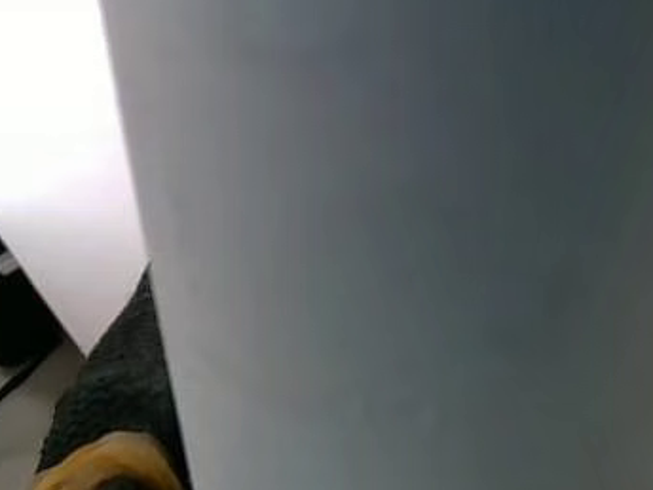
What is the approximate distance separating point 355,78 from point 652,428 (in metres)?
0.04

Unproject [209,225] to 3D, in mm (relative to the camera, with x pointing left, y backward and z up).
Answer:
(9, -59, 2)

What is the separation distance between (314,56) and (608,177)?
0.02m

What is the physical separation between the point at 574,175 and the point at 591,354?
14mm

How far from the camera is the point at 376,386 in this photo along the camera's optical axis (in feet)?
0.19

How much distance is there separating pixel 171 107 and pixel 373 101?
0.053ft

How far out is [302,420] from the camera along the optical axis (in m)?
0.06

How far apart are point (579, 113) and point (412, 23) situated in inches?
0.46

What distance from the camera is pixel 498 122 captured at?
47mm

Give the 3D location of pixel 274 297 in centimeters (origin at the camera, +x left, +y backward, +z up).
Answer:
(0.4, -5.8, -0.4)

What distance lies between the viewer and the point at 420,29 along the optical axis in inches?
1.80

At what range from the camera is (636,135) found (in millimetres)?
47

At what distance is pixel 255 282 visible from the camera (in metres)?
0.06

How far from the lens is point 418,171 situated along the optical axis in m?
0.05

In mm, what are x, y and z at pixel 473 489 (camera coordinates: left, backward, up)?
(-12, -62, -19)

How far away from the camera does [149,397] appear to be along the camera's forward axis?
0.226 ft

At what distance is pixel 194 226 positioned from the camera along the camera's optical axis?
0.06m

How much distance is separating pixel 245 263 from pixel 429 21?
2.3 centimetres
